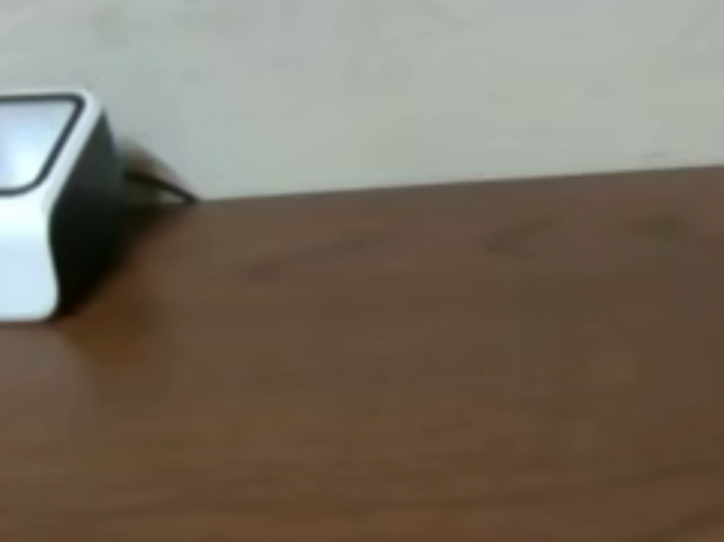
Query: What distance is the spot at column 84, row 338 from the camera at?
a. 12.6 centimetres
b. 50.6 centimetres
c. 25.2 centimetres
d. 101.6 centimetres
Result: b. 50.6 centimetres
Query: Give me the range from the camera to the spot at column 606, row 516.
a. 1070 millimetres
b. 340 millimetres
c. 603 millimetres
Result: b. 340 millimetres
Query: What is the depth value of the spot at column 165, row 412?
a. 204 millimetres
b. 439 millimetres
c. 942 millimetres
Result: b. 439 millimetres
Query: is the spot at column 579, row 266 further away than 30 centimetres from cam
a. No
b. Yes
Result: b. Yes
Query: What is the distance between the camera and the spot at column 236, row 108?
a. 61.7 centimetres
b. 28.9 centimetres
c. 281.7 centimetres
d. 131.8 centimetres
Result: a. 61.7 centimetres
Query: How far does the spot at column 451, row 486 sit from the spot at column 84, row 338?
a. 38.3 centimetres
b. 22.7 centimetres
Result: b. 22.7 centimetres
